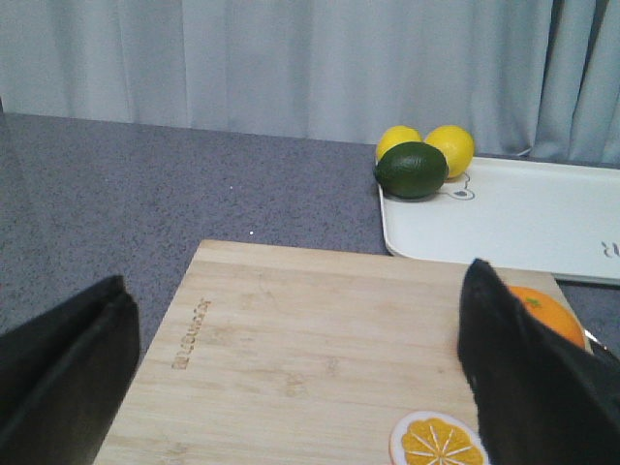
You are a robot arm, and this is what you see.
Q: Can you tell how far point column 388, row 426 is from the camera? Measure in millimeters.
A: The camera is 292 mm from point column 388, row 426.
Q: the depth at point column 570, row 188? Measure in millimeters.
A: It's about 633 mm away.
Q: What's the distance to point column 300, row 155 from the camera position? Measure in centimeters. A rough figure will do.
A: I'd say 68 cm.
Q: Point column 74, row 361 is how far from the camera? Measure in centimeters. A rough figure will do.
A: Approximately 8 cm.
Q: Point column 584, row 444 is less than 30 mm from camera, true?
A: no
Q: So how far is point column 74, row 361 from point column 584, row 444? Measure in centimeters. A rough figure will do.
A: About 8 cm apart.
